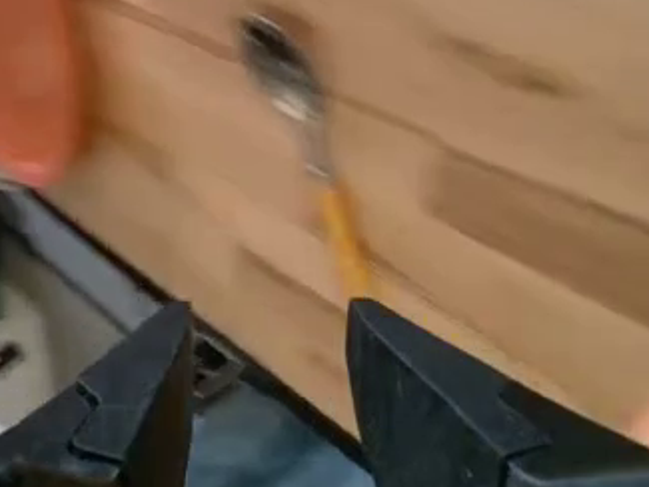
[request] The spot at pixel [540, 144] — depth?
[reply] Maybe 29 centimetres.
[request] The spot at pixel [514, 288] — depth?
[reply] Maybe 32 centimetres.
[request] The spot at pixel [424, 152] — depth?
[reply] Maybe 32 centimetres.
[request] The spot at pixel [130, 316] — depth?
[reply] Maybe 59 centimetres.
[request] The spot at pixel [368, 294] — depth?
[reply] Maybe 38 centimetres.
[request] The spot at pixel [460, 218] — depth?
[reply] Maybe 32 centimetres.
